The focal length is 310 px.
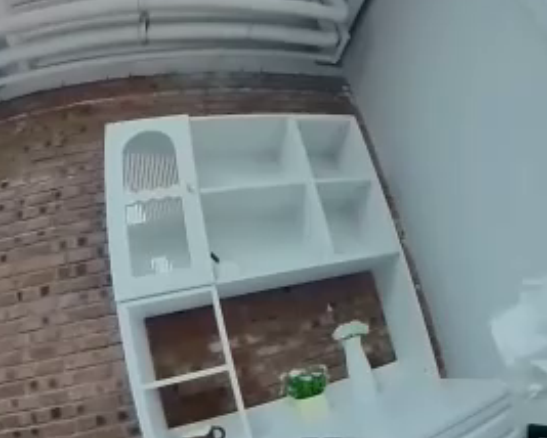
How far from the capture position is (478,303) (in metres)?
1.13

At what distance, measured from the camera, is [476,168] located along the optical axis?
1130mm

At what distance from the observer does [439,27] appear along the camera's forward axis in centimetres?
121.7

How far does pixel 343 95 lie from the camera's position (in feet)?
6.10

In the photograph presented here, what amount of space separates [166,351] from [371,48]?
1846 mm

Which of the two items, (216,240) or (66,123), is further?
(66,123)

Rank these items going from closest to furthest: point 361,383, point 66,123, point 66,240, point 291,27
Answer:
point 361,383
point 66,240
point 66,123
point 291,27

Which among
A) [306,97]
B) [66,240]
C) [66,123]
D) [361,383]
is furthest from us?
[306,97]

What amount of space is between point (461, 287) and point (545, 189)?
570 mm

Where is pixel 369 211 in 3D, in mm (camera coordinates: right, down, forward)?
(392, -38, 1243)

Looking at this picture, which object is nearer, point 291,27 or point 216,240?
point 216,240

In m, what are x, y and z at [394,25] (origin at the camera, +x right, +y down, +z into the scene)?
(0.587, -1.036, 1.477)

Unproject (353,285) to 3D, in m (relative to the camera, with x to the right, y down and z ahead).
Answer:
(0.360, 0.296, 1.343)

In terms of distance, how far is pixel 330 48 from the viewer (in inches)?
66.69

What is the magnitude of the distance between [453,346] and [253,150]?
4.338 feet

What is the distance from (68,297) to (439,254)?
5.298 ft

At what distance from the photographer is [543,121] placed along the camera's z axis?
84.3 cm

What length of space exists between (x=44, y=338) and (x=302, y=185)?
3.733 ft

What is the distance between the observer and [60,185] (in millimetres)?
1279

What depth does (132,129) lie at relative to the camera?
1.09 m

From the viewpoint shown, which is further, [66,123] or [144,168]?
[66,123]

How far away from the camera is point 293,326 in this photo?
1208mm

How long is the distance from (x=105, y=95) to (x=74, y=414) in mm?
1465
